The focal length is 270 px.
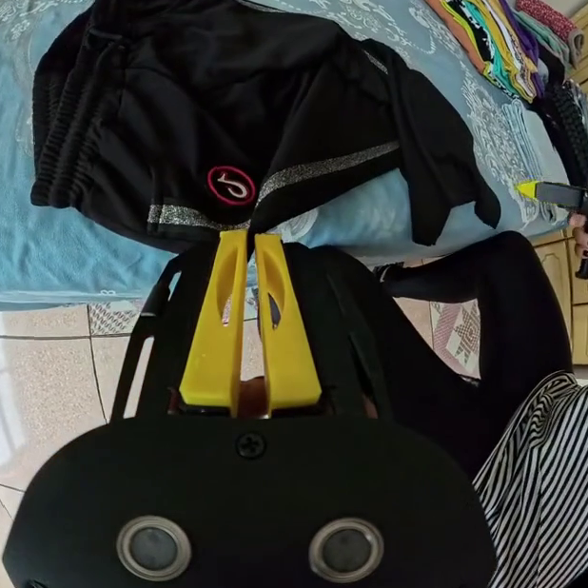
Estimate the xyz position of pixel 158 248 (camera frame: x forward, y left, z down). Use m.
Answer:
(0.225, 0.125, -0.039)

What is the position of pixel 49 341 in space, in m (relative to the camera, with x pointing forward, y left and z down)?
(0.595, 0.725, 0.184)

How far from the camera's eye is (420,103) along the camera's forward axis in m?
0.372

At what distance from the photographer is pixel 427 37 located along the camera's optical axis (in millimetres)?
483

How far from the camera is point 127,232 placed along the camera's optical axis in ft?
0.676

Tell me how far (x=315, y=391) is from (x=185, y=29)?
44.4 centimetres

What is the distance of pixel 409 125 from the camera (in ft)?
1.191

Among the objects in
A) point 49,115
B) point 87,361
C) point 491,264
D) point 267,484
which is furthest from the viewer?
point 87,361

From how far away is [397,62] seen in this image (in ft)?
1.154

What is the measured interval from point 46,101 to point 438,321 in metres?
1.386

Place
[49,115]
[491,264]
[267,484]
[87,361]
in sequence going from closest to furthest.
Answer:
[267,484] → [49,115] → [491,264] → [87,361]

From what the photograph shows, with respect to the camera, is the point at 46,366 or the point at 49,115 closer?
the point at 49,115

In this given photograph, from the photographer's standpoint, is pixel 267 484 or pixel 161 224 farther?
pixel 161 224

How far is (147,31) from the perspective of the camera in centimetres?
20.3

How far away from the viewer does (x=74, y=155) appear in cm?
17.5

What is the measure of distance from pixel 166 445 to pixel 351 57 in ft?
1.558

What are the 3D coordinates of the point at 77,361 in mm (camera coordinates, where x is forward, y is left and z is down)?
(633, 633, 235)

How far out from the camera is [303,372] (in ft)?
0.242

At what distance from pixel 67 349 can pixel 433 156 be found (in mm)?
1026

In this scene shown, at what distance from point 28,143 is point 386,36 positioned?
71.2 centimetres

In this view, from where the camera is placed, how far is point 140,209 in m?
0.205

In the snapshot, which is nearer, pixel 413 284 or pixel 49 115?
pixel 49 115

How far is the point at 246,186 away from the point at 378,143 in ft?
0.684
